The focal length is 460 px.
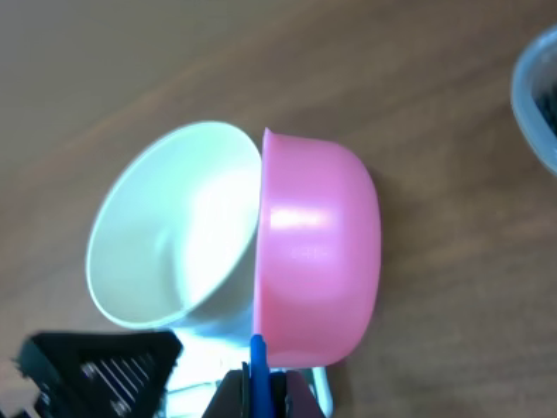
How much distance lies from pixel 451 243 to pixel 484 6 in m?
0.232

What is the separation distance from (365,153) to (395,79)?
81mm

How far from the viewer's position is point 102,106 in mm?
663

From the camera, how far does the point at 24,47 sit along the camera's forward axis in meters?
0.572

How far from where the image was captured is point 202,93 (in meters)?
0.576

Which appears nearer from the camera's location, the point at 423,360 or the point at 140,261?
the point at 423,360

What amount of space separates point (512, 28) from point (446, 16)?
0.066m

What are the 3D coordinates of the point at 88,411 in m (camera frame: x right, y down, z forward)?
(-0.075, 0.079, 0.173)

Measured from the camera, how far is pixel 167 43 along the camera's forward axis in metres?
0.592

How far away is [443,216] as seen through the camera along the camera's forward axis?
34.3 centimetres

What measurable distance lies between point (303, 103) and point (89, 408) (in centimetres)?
36.8

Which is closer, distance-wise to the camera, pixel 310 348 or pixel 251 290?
pixel 310 348

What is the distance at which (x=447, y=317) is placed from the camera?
0.307 meters

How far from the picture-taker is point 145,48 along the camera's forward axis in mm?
594

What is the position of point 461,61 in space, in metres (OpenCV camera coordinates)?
(0.158, -0.127, 0.402)

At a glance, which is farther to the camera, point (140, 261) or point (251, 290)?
point (140, 261)

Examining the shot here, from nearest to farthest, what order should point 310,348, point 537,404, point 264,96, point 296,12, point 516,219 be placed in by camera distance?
point 310,348, point 537,404, point 516,219, point 264,96, point 296,12

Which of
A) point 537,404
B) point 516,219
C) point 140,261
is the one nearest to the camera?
point 537,404

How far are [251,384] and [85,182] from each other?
0.599 metres

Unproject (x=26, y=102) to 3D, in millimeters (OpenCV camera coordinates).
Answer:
(-358, -151, 640)

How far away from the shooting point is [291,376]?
87 millimetres

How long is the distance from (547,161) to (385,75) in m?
0.214

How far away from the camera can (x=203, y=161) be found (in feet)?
1.272
